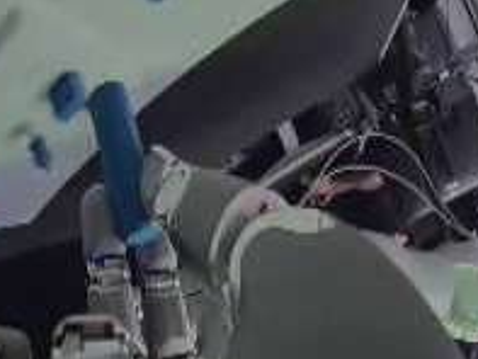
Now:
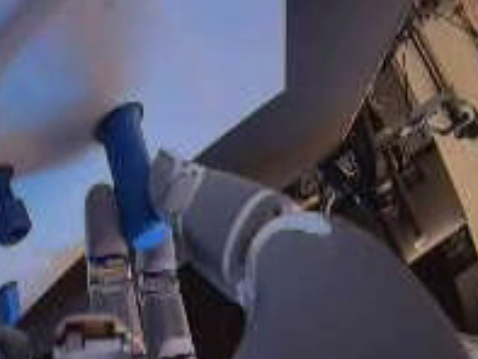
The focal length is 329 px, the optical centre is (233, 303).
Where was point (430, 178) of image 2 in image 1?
[467, 127]
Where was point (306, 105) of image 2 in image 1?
out of view
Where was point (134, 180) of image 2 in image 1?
moved
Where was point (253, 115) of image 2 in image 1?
out of view
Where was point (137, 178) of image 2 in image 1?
moved
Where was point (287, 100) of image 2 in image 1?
out of view
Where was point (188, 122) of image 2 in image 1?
out of view
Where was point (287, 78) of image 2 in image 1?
out of view
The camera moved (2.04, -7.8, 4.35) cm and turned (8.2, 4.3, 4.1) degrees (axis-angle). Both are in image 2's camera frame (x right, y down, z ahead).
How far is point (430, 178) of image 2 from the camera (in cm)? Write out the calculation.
Match in image 1: (467, 127)
Lens distortion: too large to triangulate
Estimated depth ≈ 125.2 cm
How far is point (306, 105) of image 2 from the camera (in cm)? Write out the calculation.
Match in image 1: out of view, so can't triangulate
Estimated depth ≈ 27.4 cm
